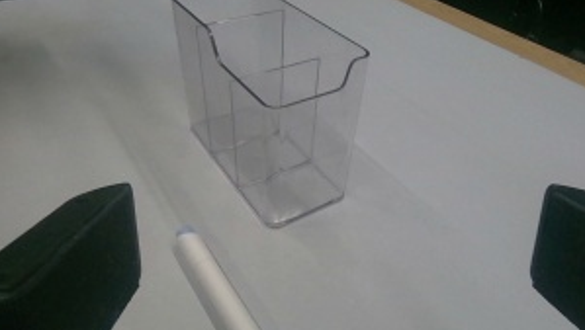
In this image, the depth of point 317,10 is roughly 54.3 cm.
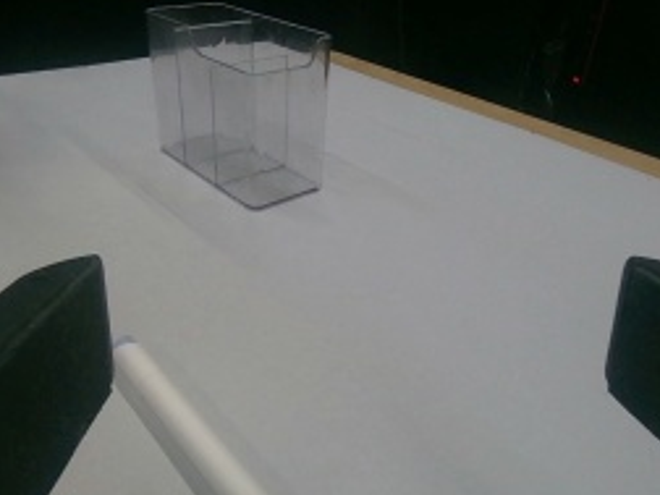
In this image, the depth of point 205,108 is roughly 35.1 cm.
